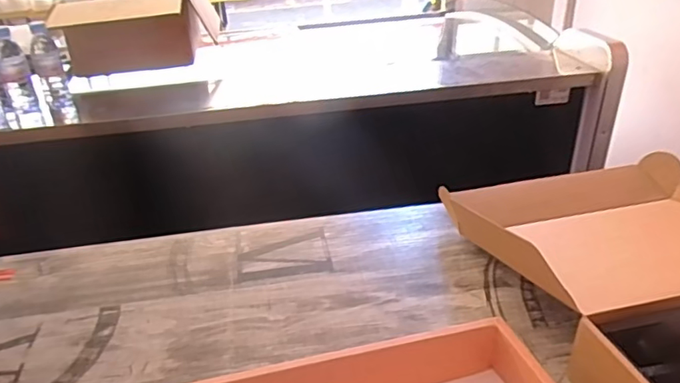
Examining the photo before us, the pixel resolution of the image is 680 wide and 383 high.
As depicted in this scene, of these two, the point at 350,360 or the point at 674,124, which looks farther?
the point at 674,124

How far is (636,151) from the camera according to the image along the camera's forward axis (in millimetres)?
1859

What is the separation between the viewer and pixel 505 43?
2048mm

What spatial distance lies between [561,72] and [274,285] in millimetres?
927

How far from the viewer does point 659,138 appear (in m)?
1.772

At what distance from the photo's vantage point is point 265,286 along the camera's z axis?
0.728 metres

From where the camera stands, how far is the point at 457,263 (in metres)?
0.758

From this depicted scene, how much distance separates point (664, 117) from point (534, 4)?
779 mm

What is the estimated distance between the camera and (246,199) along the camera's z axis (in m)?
1.282

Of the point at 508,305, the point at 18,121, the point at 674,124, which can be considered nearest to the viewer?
the point at 508,305

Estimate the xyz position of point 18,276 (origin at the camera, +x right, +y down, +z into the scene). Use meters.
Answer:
(-0.479, 0.127, 0.760)

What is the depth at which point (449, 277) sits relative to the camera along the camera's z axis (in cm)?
73.0

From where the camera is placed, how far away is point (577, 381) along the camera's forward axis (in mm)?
571

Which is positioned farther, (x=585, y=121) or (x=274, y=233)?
(x=585, y=121)

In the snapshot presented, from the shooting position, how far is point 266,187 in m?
1.274

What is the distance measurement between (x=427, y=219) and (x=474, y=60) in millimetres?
610

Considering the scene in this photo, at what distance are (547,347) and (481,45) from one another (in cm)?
168.7

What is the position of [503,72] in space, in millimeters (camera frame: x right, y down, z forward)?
(375, -274, 1232)

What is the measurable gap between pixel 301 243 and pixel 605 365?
0.433 m

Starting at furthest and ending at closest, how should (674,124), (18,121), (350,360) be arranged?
(674,124) → (18,121) → (350,360)

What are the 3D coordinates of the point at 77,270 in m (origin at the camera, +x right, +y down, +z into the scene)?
(-0.394, 0.119, 0.770)

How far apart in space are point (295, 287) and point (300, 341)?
10.1 cm

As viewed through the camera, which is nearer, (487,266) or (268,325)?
(268,325)
